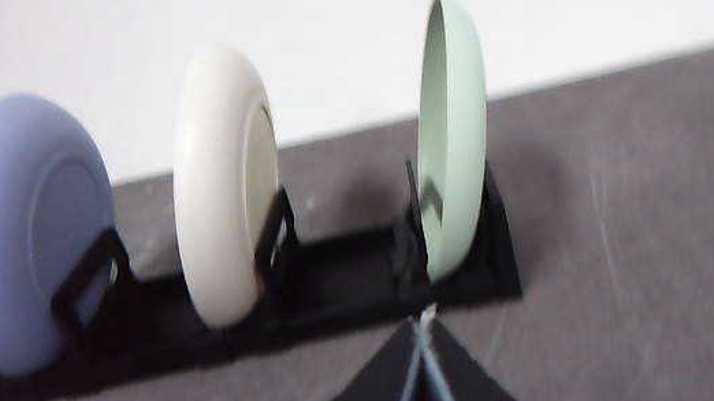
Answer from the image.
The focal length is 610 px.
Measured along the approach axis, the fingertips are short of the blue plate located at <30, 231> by 24.7 cm.
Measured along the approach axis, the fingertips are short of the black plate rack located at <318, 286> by 32.1 cm.
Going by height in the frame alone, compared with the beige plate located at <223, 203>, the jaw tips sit lower.
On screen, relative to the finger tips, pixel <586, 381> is lower.
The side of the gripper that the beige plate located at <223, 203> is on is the left.
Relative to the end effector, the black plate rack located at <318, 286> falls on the left.
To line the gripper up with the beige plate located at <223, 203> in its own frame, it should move 11.4 cm to the left and 4.8 cm down.
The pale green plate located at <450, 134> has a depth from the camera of 33.7 cm.
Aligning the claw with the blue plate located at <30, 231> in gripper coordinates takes 24.8 cm to the left and 7.9 cm down.
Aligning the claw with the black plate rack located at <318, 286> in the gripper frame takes 8.3 cm to the left and 15.7 cm down.
